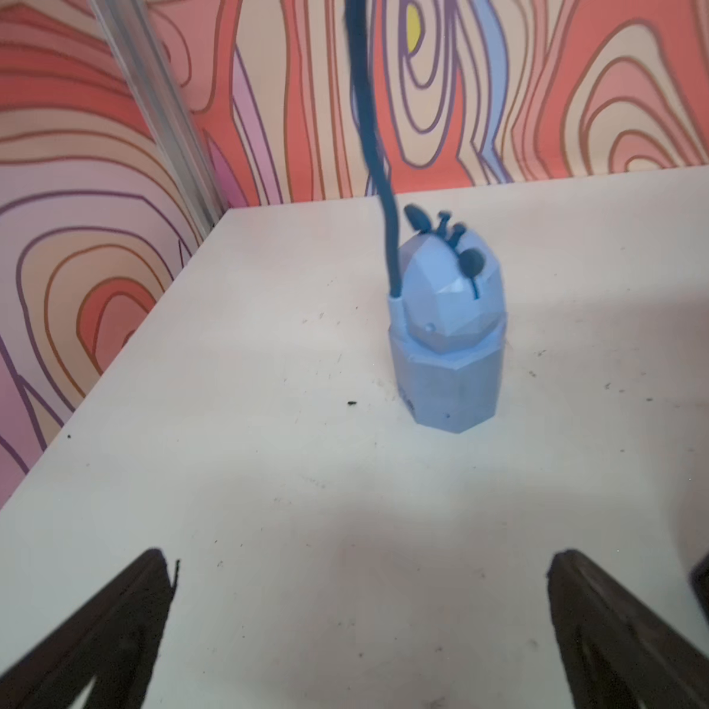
Looking at this frame, how far are the fingertips from the small blue desk lamp located at (444,272)? Give it in millimeters.
113 mm
